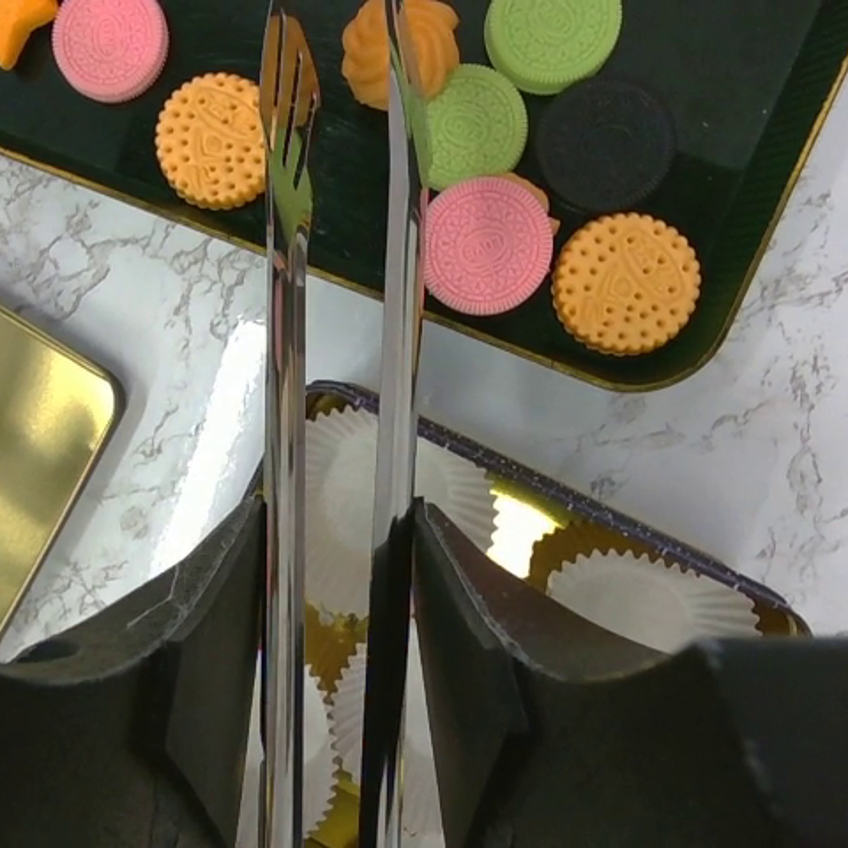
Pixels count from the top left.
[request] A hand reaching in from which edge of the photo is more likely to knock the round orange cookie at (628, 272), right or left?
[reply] right
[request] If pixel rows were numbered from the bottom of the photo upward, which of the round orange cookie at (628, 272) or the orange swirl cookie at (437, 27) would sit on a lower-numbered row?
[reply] the round orange cookie
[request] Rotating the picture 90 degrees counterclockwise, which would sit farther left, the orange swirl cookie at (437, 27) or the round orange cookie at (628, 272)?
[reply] the orange swirl cookie
